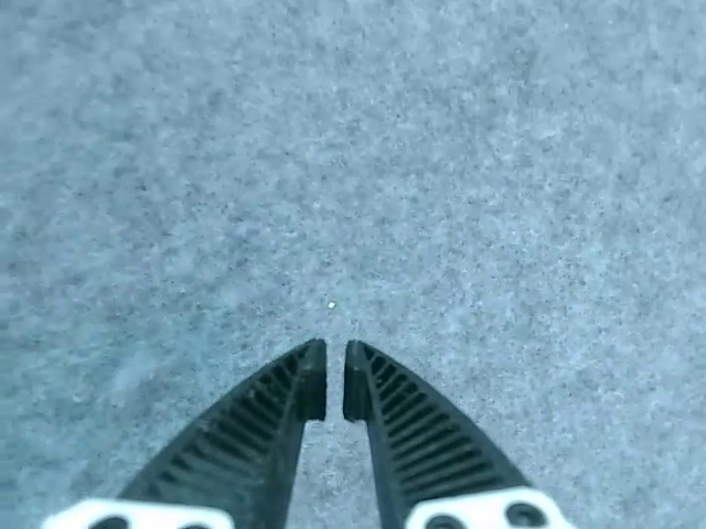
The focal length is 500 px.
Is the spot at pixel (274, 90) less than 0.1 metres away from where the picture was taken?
no
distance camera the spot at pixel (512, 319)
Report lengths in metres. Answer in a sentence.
In this image, the depth of the spot at pixel (512, 319) is roughly 0.187 metres.
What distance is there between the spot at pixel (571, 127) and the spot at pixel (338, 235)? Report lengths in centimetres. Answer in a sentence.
The real-world distance between the spot at pixel (571, 127) and the spot at pixel (338, 235) is approximately 10.8 centimetres.
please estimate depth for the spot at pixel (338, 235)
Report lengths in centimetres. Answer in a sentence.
From the lens, the spot at pixel (338, 235) is about 17.6 centimetres away.
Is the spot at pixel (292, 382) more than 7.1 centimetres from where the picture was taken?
yes
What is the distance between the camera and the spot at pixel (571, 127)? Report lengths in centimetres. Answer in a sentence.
The spot at pixel (571, 127) lies at roughly 20.3 centimetres from the camera.
